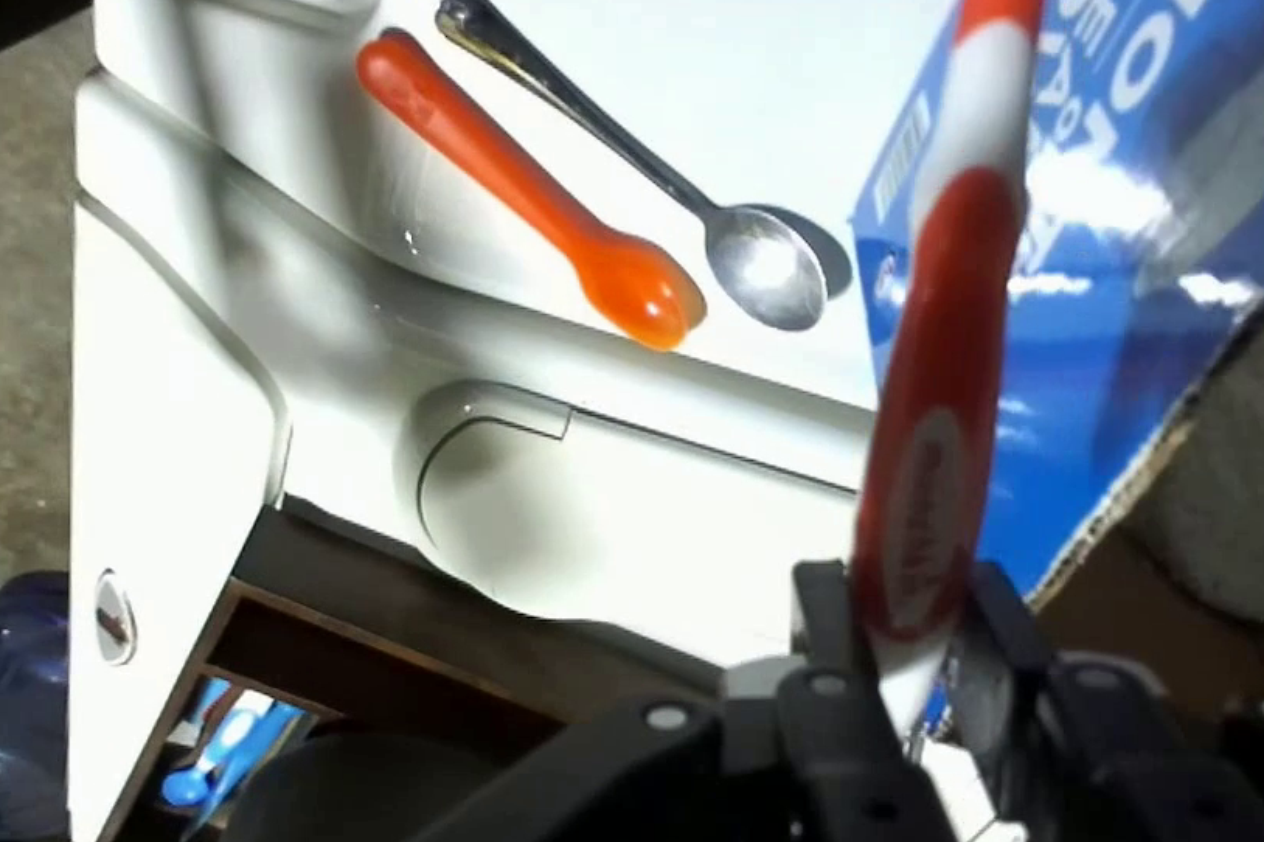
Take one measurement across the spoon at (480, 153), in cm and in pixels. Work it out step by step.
Physical size ≈ 15.8 cm
Opposite edges: (361, 51), (687, 329)
Size in the image = sqrt((687 - 361)^2 + (329 - 51)^2) = 428 px
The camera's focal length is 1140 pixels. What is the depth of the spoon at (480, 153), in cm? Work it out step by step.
Distance from the camera = focal length * physical size / size in the image = 1140 * 15.8 / 428 = 42.1 cm
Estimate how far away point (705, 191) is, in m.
0.442
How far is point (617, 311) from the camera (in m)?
0.468
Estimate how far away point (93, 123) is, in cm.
50.2
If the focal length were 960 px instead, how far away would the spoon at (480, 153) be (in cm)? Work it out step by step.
Distance from the camera = focal length * physical size / size in the image = 960 * 15.8 / 428 = 35.4 cm
